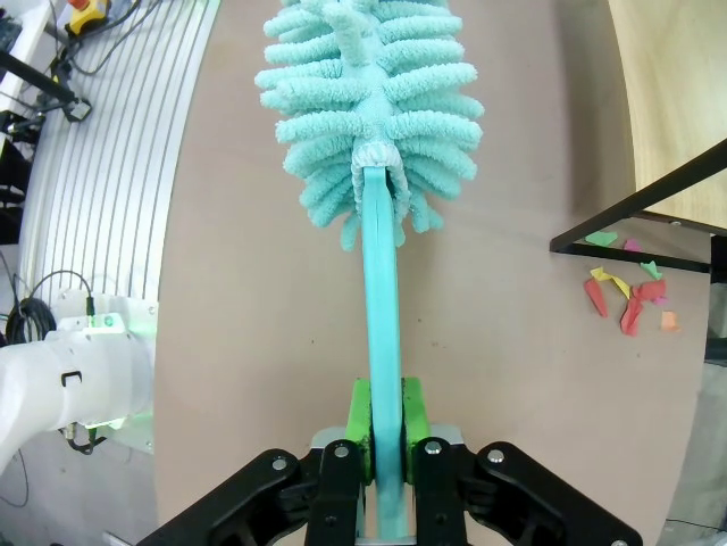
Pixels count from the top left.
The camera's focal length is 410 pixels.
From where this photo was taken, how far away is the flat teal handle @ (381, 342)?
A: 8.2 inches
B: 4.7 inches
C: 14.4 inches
B: 4.7 inches
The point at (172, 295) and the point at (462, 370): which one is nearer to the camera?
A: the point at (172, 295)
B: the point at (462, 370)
B: the point at (462, 370)
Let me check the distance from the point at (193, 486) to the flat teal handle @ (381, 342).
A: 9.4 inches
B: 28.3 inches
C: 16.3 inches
C: 16.3 inches
